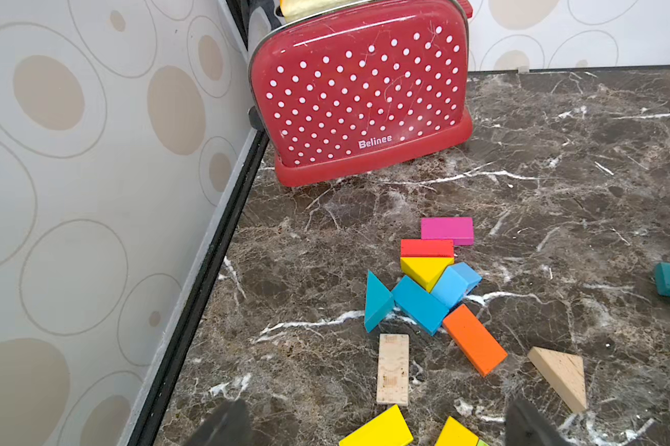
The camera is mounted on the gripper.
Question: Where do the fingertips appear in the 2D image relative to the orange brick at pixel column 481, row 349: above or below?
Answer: below

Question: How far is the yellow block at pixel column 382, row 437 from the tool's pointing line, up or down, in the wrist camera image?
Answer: 20 cm down

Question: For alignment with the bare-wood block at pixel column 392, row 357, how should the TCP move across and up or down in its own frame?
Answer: 2 cm right / 17 cm down

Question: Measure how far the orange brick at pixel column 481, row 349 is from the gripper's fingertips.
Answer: 26 cm

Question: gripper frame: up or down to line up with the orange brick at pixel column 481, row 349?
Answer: down

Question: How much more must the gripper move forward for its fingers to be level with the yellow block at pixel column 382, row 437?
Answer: 13 cm

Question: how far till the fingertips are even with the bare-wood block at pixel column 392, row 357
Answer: 18 cm

